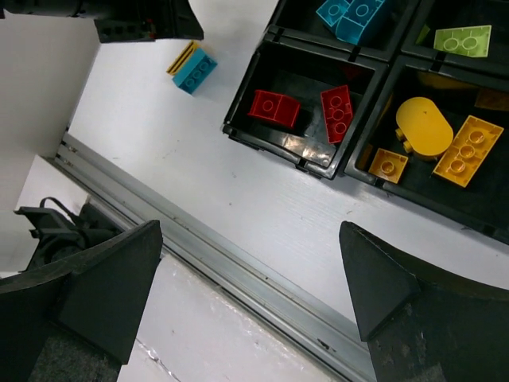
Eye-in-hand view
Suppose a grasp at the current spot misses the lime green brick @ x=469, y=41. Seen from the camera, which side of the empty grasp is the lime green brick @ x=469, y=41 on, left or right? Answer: Right
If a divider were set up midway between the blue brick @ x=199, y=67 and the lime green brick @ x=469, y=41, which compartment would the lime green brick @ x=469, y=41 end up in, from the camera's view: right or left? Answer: Right
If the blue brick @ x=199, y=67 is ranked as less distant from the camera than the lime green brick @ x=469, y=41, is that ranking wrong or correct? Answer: Wrong
